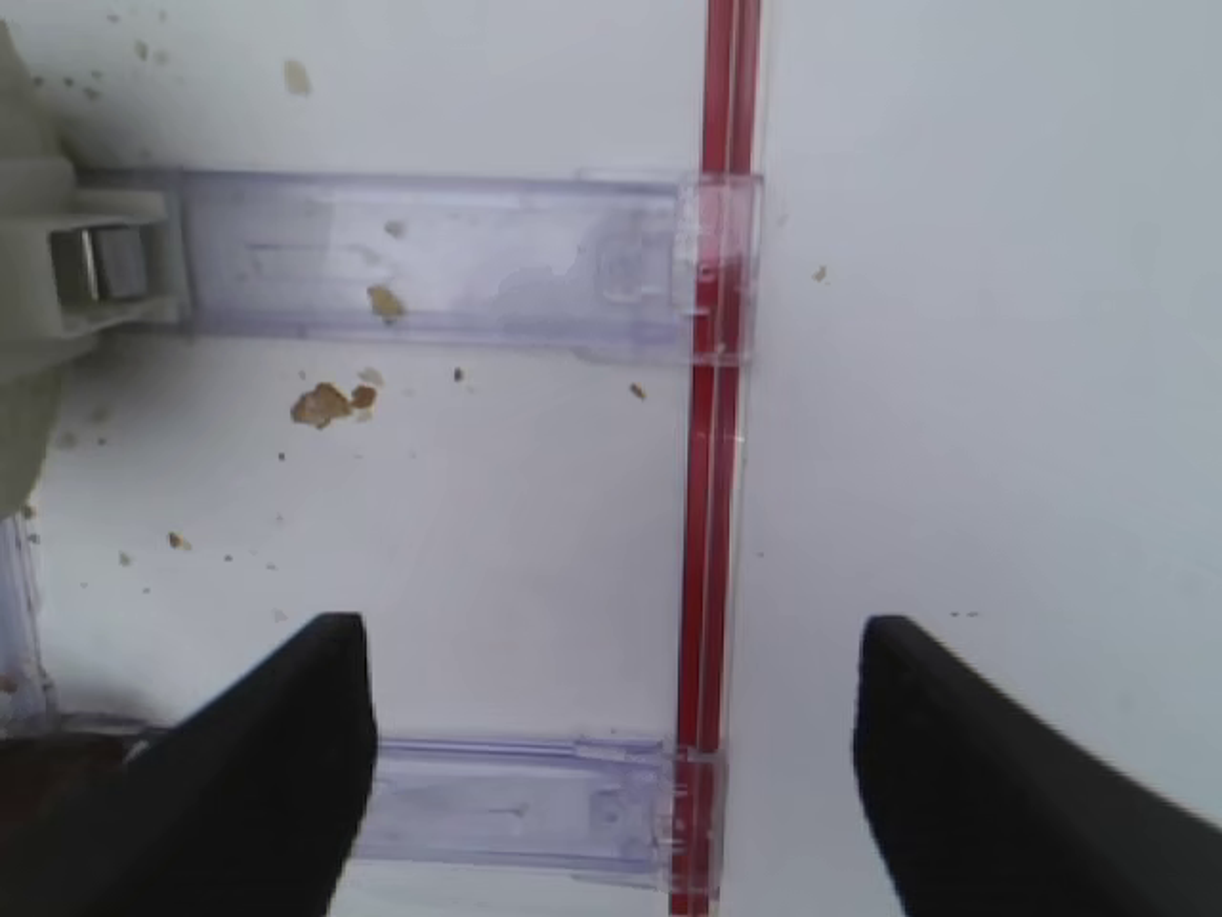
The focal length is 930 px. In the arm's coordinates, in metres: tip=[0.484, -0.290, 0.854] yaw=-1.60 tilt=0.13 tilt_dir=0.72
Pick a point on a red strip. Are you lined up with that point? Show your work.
Red strip: pixel (720, 383)
Spot straight below the gripper: (649, 470)
Gap right in the picture ≈ 0.015 m
Gap up in the picture ≈ 0.020 m
Picture right, in the arm's axes = (cos(yaw), sin(yaw)) = (cos(-1.60), sin(-1.60)) = (-0.029, -1.000)
Picture up, in the arm's axes = (-sin(yaw), cos(yaw)) = (1.000, -0.029)
Move = gap right * picture right + gap up * picture up = 0.015 * (-0.029, -1.000) + 0.020 * (1.000, -0.029) = (0.020, -0.016) m
Goal = tip + move = (0.484, -0.290) + (0.020, -0.016) = (0.504, -0.306) m
Distance to move = sqrt(0.020^2 + (-0.016)^2) = 0.026 m
Lined up (within 0.02 m)? 0.026 >= 0.02, so no
